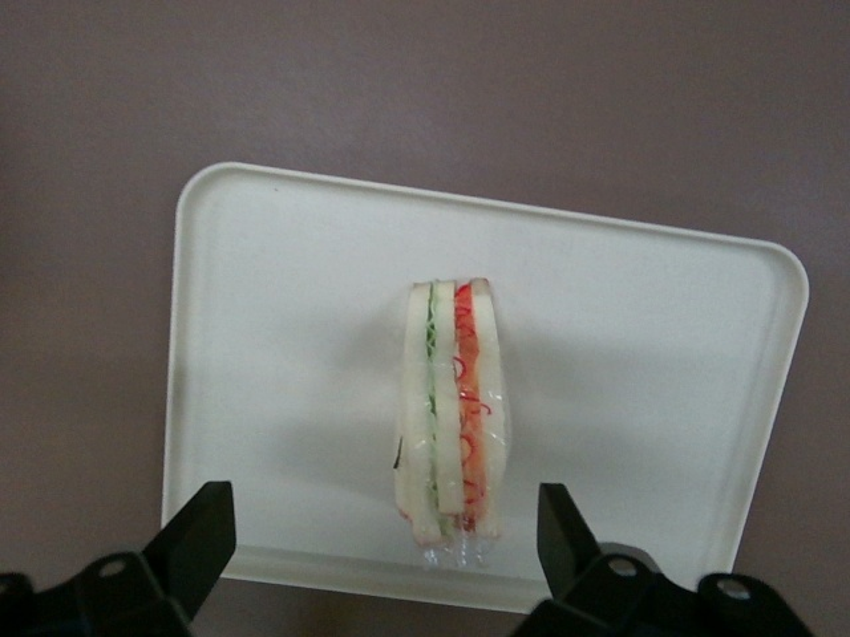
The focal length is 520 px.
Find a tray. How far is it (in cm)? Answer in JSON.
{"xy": [651, 335], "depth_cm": 32.3}
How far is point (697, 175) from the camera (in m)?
0.307
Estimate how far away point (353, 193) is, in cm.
30.6
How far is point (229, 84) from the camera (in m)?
0.296
